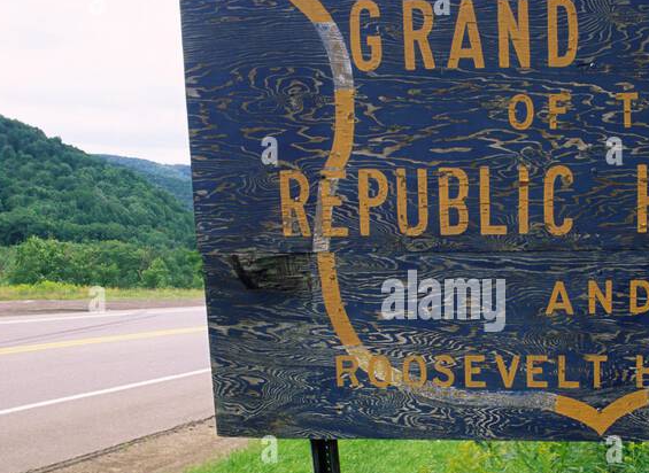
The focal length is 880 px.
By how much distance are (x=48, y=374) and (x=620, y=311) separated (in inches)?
464

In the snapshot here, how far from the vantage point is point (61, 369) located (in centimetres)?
1407

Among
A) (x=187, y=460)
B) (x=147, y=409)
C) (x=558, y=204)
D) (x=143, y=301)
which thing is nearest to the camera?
(x=558, y=204)

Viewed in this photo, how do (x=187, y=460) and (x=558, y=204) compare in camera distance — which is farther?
(x=187, y=460)

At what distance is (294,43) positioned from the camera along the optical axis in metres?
3.09

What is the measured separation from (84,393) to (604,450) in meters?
8.99

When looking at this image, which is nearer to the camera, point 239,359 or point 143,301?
point 239,359

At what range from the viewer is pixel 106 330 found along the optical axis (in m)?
21.4

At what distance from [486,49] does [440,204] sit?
53 centimetres

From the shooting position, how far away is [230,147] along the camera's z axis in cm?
312

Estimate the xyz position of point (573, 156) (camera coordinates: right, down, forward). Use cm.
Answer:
(82, -26, 288)

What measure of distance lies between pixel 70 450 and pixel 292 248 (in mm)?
6025

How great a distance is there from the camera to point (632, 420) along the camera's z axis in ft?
9.32

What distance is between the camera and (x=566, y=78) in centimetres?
290

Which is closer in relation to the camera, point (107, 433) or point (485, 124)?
point (485, 124)

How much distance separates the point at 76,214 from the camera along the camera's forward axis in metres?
54.1

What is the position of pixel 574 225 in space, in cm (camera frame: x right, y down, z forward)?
(83, -4, 288)

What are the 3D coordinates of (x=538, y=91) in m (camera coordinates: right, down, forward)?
(0.71, -0.48, 2.91)

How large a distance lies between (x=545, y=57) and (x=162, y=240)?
5516 centimetres

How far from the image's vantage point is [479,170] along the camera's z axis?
2.95m

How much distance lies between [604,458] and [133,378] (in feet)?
34.1

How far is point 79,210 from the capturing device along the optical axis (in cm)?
5463

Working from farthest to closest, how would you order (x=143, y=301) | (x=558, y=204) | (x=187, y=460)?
1. (x=143, y=301)
2. (x=187, y=460)
3. (x=558, y=204)
